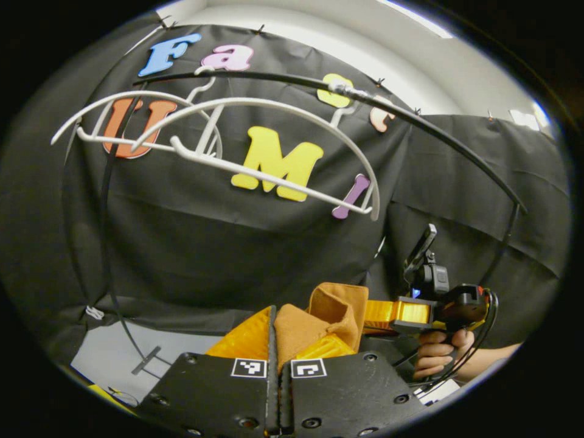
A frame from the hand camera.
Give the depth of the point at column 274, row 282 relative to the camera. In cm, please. about 81.6 cm
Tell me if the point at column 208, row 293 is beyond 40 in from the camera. no
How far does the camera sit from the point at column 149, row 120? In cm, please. about 46.0 cm
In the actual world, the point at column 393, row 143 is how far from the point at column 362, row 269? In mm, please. about 741 mm
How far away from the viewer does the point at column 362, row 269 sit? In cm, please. about 95.3 cm
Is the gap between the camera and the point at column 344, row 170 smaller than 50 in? yes
